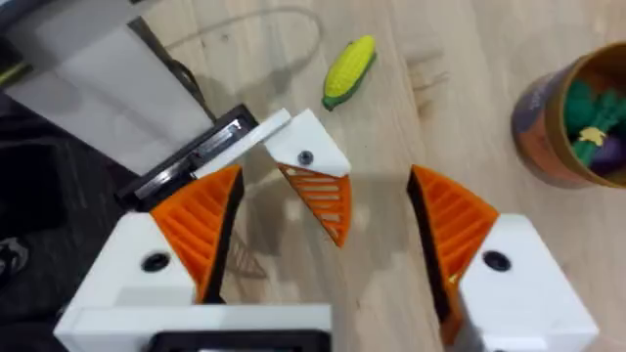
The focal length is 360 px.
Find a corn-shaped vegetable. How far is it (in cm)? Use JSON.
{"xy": [349, 67], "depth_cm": 38.9}
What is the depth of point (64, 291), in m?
1.27
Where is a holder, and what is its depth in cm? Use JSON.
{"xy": [550, 132], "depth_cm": 34.4}
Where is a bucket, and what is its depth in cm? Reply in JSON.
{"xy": [577, 116], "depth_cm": 36.9}
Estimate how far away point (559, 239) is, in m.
0.43
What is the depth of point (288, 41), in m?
0.42
